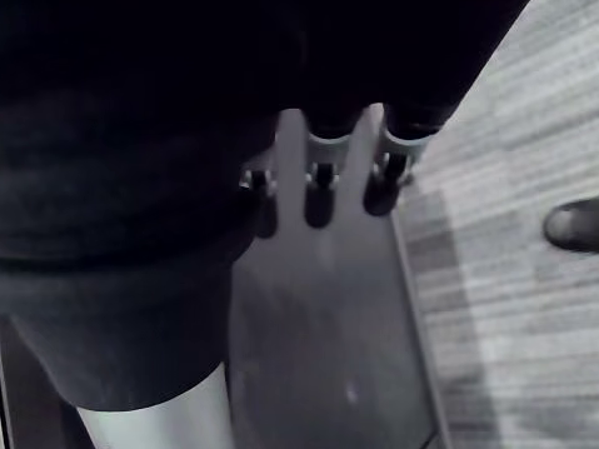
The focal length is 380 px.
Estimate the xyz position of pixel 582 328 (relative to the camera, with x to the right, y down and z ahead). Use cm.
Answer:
(38.5, 14.2, 51.4)

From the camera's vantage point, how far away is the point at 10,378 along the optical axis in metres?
0.11

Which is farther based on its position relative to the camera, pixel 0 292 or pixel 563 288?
pixel 563 288

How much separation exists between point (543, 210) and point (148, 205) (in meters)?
0.62

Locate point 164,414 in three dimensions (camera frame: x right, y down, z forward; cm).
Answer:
(-2.4, 3.5, 6.5)

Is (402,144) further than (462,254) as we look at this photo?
No

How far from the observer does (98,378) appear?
5.9 cm

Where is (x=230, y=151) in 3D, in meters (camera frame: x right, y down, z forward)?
(-0.010, -0.011, 0.059)

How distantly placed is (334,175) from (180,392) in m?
0.16

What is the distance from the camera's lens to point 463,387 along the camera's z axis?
1.949 ft

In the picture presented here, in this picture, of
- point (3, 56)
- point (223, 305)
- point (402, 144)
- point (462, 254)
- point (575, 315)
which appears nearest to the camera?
point (3, 56)

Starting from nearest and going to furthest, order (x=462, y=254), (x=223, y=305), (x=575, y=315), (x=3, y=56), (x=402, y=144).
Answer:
(x=3, y=56), (x=223, y=305), (x=402, y=144), (x=575, y=315), (x=462, y=254)

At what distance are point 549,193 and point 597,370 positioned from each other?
0.818 feet

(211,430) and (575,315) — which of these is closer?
(211,430)

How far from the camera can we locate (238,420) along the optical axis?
0.19m

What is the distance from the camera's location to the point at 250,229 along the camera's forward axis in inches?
2.70

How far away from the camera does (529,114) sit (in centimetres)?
58.1

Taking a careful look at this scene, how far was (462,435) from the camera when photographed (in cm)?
58.8

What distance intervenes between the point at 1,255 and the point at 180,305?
2.6 cm

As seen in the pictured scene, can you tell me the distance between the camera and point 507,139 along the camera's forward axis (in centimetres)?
59.5

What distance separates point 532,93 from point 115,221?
0.67 meters

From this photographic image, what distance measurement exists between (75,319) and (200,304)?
0.02 metres

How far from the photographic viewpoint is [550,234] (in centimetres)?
54.6
